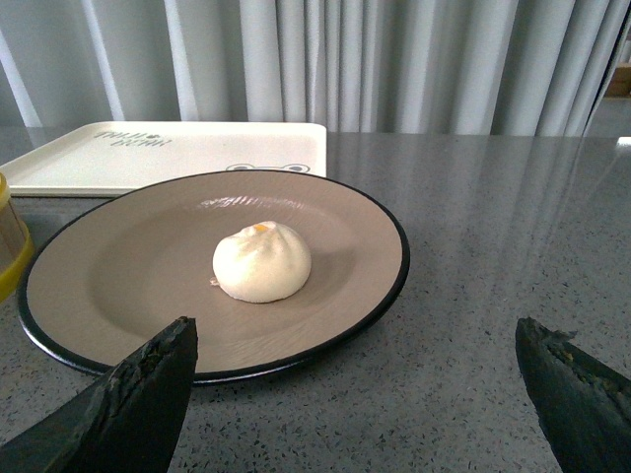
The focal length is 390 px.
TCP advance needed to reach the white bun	11 centimeters
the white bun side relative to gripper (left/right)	left
